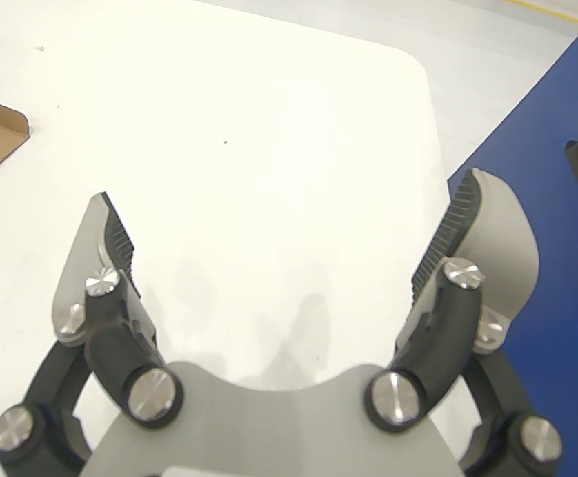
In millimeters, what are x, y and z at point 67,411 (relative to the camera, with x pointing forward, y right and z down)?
(75, -49, 38)

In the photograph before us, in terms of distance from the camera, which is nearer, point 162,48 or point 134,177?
point 134,177

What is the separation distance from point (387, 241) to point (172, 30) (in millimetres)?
361

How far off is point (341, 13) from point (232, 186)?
2.178 metres

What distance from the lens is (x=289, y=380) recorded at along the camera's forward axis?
9.21 inches

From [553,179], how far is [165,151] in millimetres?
337

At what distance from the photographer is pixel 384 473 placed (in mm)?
56

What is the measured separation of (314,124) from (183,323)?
0.767 feet

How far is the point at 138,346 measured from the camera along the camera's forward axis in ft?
0.243

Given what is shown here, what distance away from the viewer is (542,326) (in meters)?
0.251

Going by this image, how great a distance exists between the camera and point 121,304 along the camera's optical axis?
0.081m

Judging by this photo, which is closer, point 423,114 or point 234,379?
point 234,379

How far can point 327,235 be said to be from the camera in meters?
0.288

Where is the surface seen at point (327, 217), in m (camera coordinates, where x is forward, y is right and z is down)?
(0.296, 0.035, -0.019)

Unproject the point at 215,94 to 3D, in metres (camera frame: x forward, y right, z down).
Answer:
(0.335, -0.078, -0.155)

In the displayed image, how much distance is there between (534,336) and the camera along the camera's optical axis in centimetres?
25.4

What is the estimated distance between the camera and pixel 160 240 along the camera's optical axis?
254 millimetres

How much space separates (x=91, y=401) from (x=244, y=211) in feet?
0.539

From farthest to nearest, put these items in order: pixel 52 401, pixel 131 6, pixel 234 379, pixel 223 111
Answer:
pixel 131 6 > pixel 223 111 > pixel 234 379 > pixel 52 401

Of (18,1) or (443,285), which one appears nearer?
(443,285)

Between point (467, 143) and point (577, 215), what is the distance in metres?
1.478

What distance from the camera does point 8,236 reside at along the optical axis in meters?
0.229

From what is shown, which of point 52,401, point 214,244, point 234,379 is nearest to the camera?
point 52,401
